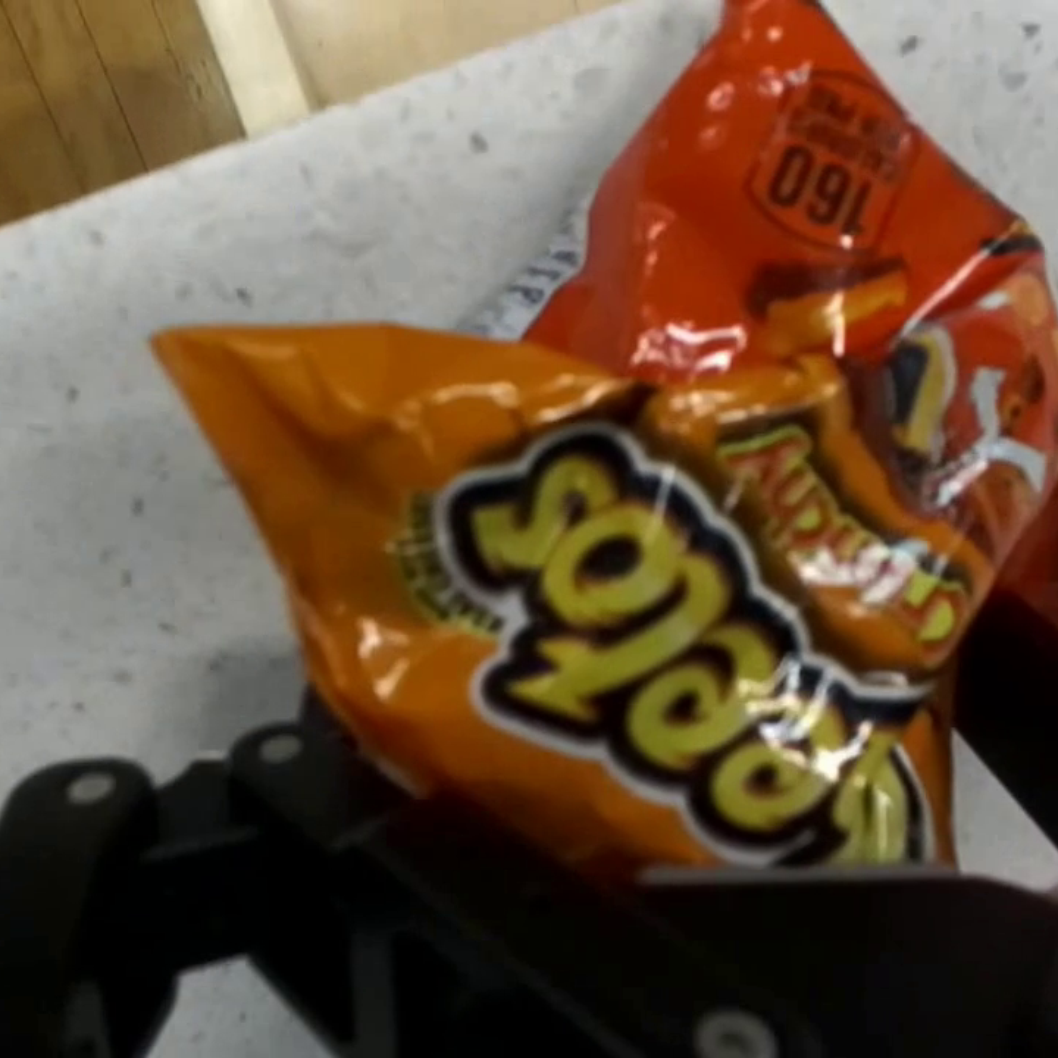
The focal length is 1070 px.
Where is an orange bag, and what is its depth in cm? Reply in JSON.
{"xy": [650, 512], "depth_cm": 10.2}
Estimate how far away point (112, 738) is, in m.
0.163
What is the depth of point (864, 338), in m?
0.111
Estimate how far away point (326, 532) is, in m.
0.106
